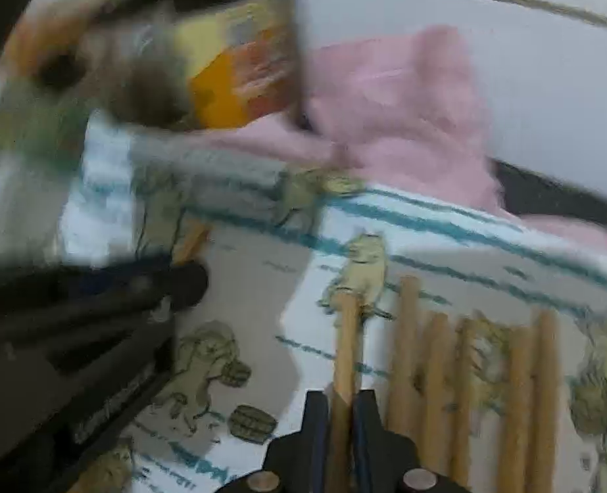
Depth check: is point x=99, y=55 in front of point x=194, y=22 from the camera's point of view? True or false? -> false
Tell me the distance from the camera to point x=35, y=286. Reply in plain English. -> The depth is 12.1 cm.
distance from camera to point x=573, y=208? Reply in plain English. -> Maybe 17.2 cm.
Looking at this photo, what's the depth of point x=436, y=206? Reply in plain English. -> Close to 15.9 cm.
Let me know the depth of point x=189, y=334. Reply in plain English. -> Its depth is about 15.7 cm.
Could you estimate how far point x=139, y=356 is from the camera? Reply in plain English. -> Maybe 9.0 cm.
